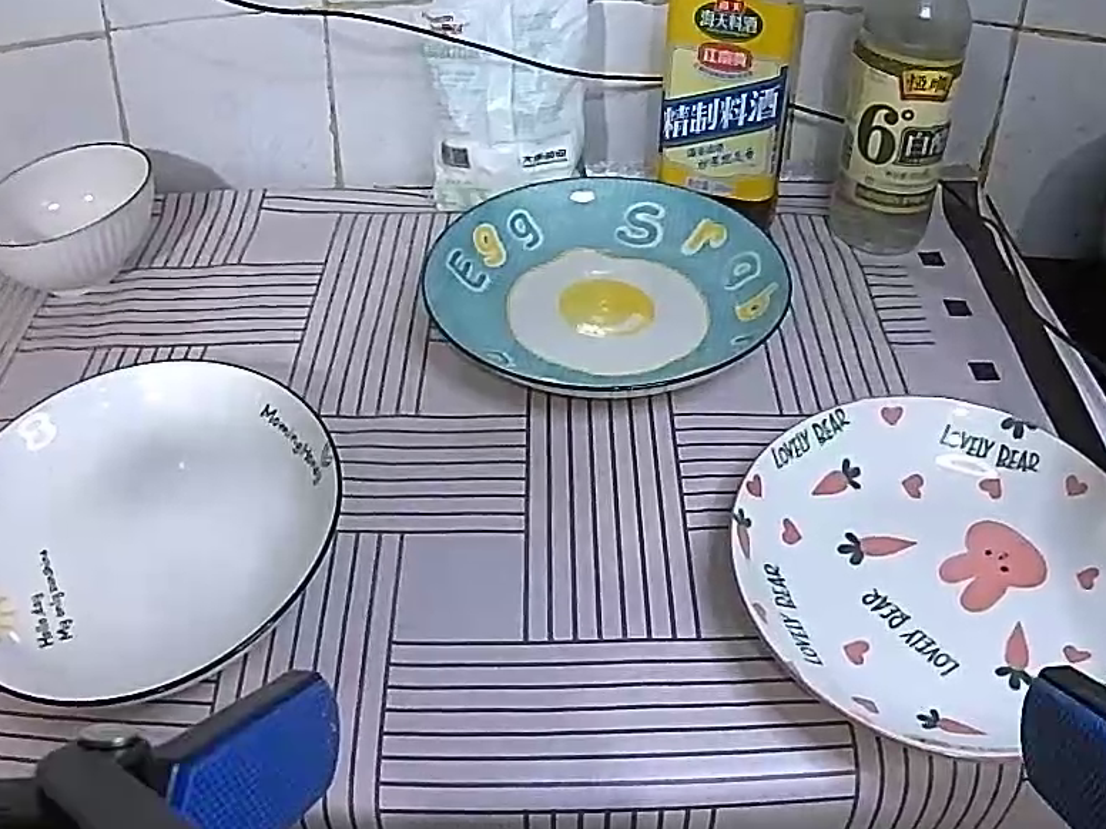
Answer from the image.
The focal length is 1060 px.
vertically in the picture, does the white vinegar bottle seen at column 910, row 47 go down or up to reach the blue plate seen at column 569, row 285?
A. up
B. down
B. down
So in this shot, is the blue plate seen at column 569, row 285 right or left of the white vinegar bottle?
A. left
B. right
A. left
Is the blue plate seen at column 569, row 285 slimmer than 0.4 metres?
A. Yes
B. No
A. Yes
